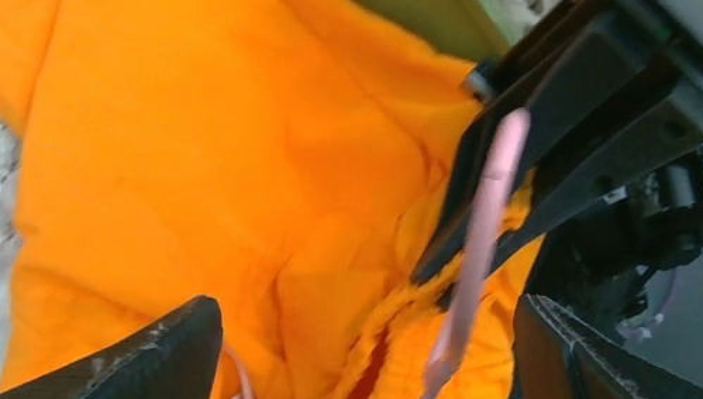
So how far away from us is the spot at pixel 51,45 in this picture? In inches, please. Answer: Looks like 14.0 inches.
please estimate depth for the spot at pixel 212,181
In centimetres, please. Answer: It's 36.3 centimetres away.
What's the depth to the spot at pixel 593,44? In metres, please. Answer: Depth: 0.191 metres.
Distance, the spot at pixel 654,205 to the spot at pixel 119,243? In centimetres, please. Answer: Close to 39.9 centimetres.
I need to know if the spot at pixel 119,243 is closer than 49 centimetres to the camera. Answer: Yes
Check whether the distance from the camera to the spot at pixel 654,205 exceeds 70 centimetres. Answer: No
